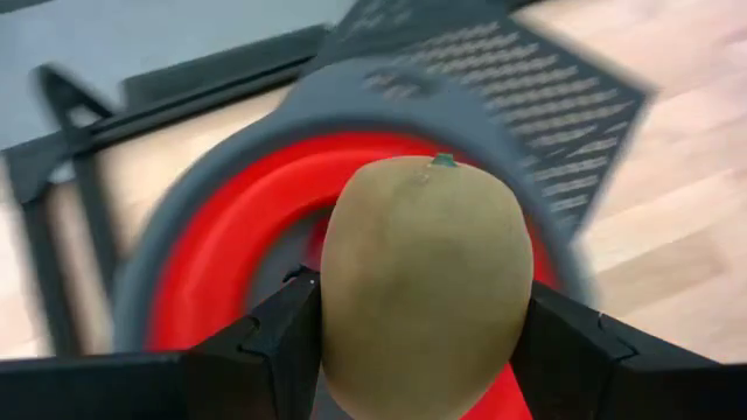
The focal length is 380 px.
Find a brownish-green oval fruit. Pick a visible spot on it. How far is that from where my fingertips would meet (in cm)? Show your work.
Where the fingertips would meet: at (411, 279), depth ~ 11.0 cm
Brownish-green oval fruit: at (426, 254), depth ~ 7.4 cm
Forward = object depth - fingertip depth = 7.4 - 11.0 = -3.6 cm
Right of the fingertips ~ 0.0 cm
Down from the fingertips ~ -1.1 cm
Straight-line distance = sqrt(forward**2 + right**2 + down**2) = sqrt((-3.6)**2 + 0.0**2 + (-1.1)**2) = 3.8 cm
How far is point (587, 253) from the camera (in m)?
0.381
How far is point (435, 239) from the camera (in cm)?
7.5
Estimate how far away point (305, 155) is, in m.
0.188
